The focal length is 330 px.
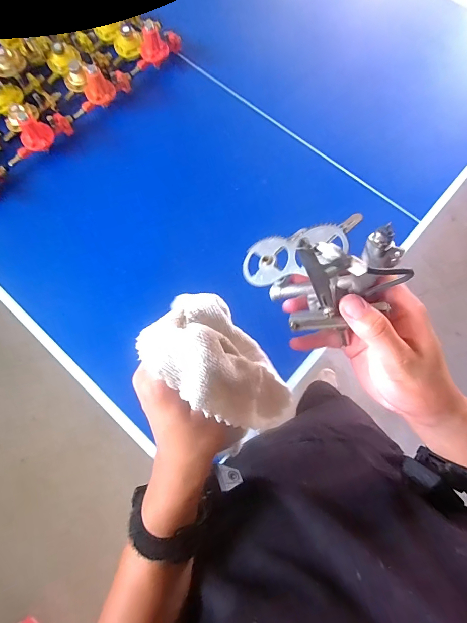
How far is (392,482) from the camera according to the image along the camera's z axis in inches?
11.02

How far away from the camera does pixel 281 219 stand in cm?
97.6

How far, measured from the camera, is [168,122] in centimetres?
91.4

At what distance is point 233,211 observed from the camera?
3.337 feet

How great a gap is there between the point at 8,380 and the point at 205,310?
63.32 inches

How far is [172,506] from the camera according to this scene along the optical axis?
26.6cm

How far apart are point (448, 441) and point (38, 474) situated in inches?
63.54

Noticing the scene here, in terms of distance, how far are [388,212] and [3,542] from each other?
5.950 ft

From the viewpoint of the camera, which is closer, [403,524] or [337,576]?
[337,576]

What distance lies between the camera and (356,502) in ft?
0.832

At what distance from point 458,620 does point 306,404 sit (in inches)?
27.97

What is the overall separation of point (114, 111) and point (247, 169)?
380 mm

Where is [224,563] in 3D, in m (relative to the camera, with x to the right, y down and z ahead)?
(-0.008, 0.218, 0.282)

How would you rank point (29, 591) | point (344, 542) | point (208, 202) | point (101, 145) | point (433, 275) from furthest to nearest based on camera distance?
point (433, 275) > point (29, 591) > point (208, 202) > point (101, 145) > point (344, 542)

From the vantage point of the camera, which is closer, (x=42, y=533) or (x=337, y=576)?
(x=337, y=576)

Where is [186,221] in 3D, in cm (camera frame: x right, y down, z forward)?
(-15.1, -28.8, 104.7)

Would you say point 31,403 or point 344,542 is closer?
point 344,542

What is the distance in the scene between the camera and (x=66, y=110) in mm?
819

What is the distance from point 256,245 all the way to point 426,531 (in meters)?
0.238

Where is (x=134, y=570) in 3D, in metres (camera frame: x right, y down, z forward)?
(-0.087, 0.229, 0.288)

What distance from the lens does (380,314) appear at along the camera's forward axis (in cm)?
23.1

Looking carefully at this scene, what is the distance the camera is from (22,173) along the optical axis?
785mm

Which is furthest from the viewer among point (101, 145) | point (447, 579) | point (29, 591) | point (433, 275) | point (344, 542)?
point (433, 275)
